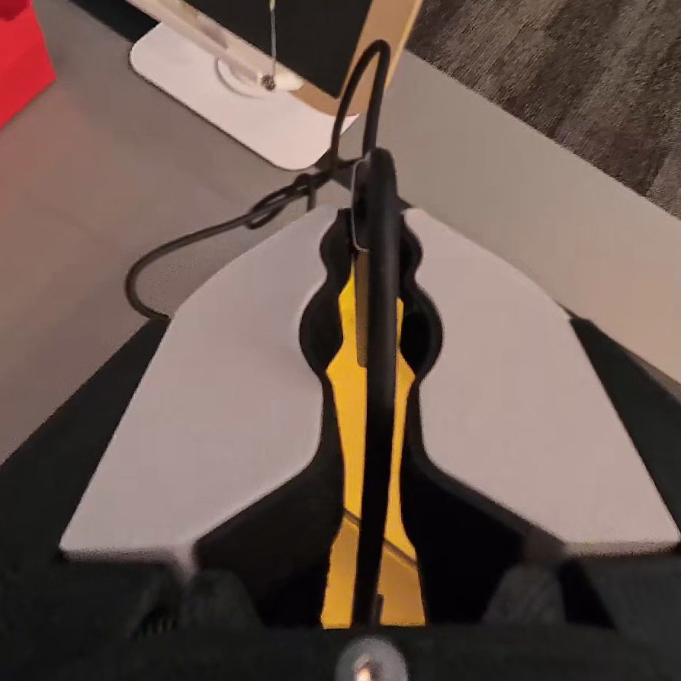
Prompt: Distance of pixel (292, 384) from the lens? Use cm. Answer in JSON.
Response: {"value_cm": 8.6}

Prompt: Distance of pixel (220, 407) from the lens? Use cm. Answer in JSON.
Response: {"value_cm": 8.4}

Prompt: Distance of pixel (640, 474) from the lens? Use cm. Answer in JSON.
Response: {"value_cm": 7.2}

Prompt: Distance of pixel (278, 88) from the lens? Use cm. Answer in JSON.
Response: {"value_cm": 43.4}

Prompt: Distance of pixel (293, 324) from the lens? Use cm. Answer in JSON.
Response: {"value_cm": 9.6}

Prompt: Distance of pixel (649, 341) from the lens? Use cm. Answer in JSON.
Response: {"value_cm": 54.5}

